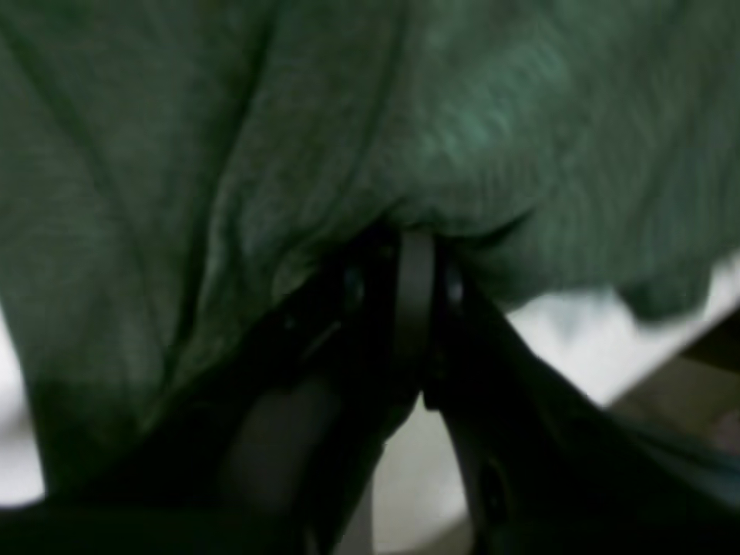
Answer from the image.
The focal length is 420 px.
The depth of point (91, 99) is 8.8 cm.
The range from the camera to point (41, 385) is 8.8 cm.
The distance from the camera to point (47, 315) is 8.8 cm.
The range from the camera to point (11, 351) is 8.6 cm.
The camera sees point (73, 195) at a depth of 8.8 cm.
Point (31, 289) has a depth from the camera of 8.7 cm.
